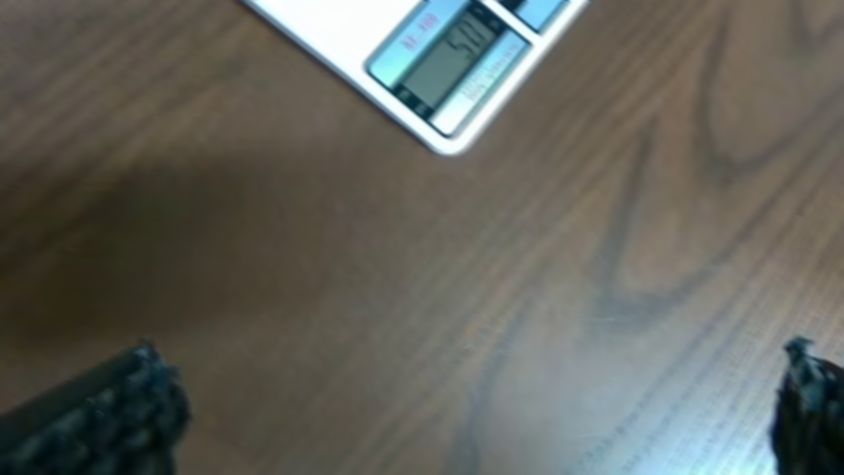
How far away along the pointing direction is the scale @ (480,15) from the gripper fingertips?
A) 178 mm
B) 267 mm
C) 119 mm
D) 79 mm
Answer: B) 267 mm
